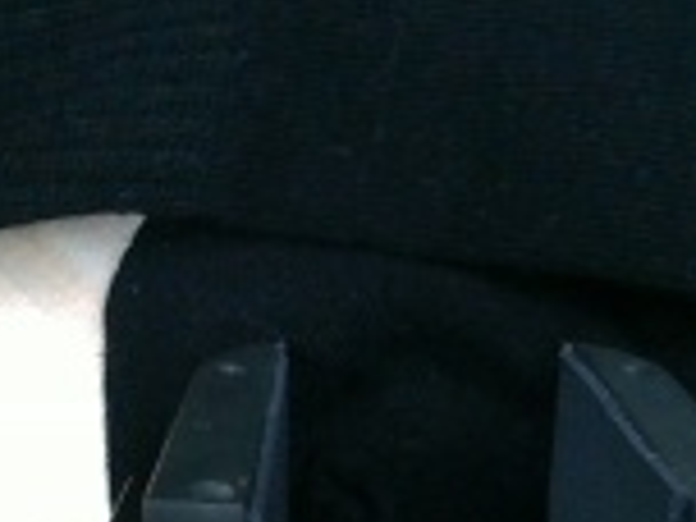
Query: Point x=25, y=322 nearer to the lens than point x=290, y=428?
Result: No
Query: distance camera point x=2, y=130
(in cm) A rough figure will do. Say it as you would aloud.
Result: Ten centimetres
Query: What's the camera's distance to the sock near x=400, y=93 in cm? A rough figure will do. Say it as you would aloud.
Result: Ten centimetres
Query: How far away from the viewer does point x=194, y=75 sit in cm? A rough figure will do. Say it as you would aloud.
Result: Ten centimetres
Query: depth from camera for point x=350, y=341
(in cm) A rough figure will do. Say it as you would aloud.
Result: Ten centimetres
